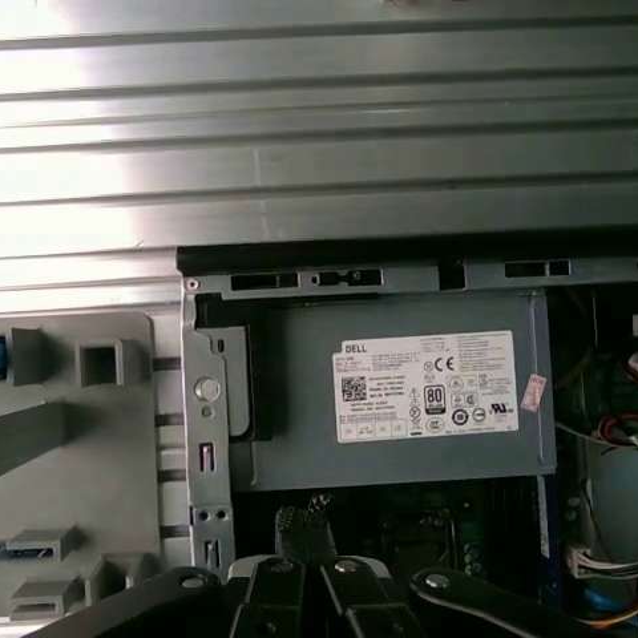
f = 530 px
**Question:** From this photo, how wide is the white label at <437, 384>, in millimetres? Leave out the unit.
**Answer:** 42

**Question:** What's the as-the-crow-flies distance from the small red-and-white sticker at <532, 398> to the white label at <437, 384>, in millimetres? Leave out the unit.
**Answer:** 41

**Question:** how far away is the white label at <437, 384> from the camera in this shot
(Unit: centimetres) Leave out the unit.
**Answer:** 21.9

